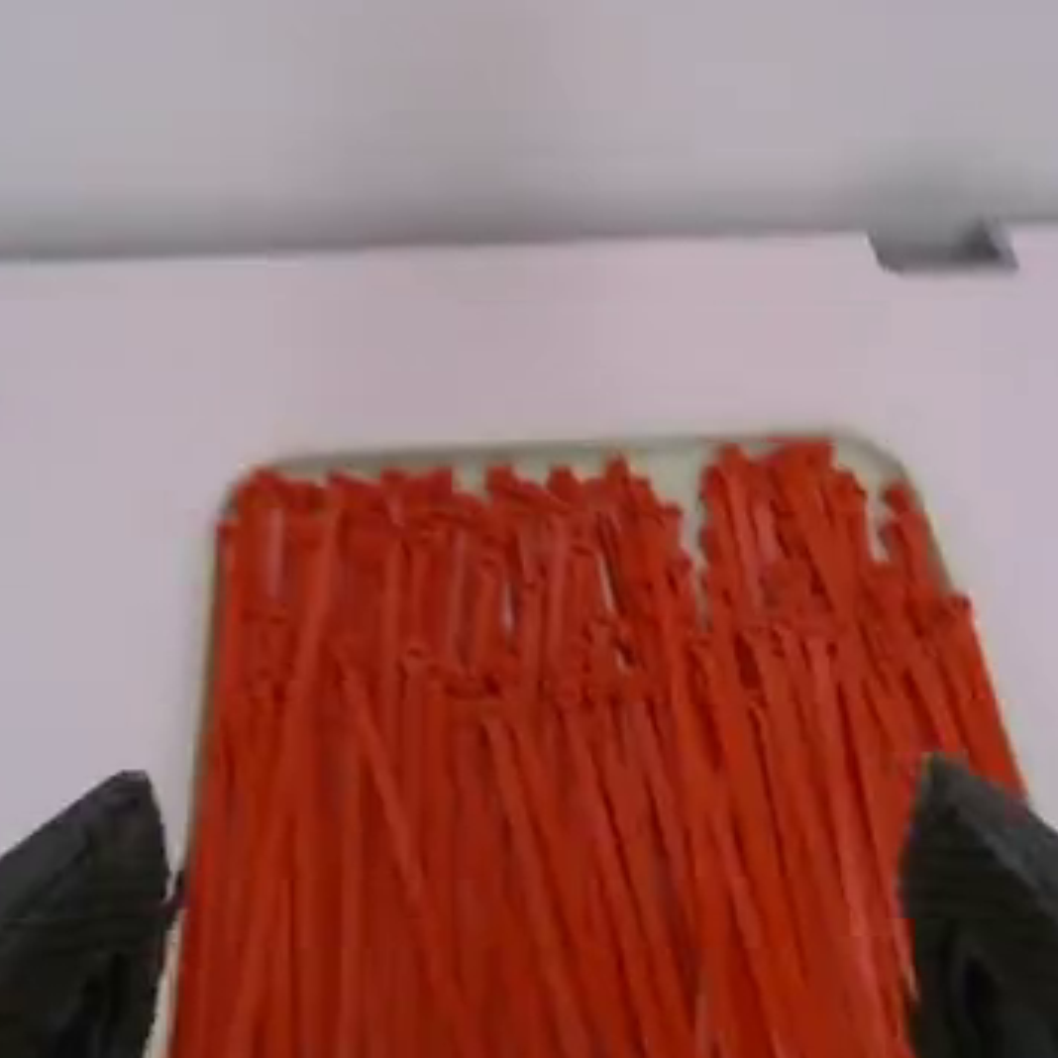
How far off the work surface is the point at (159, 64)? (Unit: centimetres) 8.7
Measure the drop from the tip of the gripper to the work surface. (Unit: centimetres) 25.3
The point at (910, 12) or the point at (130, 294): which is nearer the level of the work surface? point at (130, 294)
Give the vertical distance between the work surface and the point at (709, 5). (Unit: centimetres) 11.0
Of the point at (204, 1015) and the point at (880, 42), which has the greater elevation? point at (880, 42)
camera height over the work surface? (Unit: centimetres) 34.6
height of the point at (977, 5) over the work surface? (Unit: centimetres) 10.9
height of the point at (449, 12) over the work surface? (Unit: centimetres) 10.8
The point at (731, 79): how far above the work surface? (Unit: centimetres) 7.5
